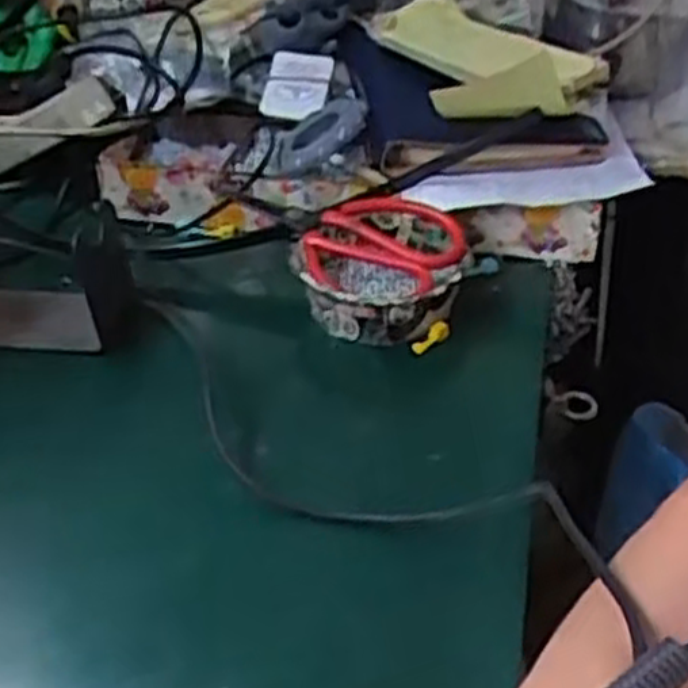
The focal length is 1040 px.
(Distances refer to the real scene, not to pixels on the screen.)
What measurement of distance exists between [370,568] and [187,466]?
0.13m

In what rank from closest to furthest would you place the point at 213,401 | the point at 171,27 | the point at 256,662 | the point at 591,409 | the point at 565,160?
1. the point at 256,662
2. the point at 213,401
3. the point at 591,409
4. the point at 565,160
5. the point at 171,27

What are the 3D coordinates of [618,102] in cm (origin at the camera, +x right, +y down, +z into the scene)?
(24.1, -21.2, 91.3)

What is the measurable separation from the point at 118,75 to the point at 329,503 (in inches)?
19.84

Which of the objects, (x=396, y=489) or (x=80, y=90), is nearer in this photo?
(x=396, y=489)

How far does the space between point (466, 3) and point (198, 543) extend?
608 millimetres

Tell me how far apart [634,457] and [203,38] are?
1.726 ft

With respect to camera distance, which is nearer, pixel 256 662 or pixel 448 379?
pixel 256 662

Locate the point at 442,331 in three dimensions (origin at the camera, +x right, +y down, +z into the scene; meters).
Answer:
(0.065, -0.008, 0.692)

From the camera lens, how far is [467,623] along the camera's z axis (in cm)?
49.9

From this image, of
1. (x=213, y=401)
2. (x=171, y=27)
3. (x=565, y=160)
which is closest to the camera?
(x=213, y=401)

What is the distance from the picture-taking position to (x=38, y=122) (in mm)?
817

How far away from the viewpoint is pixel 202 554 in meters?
0.54

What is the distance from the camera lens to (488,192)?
76.9cm

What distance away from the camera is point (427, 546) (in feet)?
1.72

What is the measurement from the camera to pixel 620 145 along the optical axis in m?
0.84

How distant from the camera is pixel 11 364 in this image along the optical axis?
0.71 metres

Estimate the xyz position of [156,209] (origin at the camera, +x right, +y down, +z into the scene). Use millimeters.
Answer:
(-147, -105, 828)

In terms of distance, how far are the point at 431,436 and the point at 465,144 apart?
0.26 meters

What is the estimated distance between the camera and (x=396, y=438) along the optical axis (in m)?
0.61

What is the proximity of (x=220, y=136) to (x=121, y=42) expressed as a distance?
129mm

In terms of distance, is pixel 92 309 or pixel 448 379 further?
pixel 92 309

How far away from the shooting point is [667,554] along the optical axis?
38.8 cm
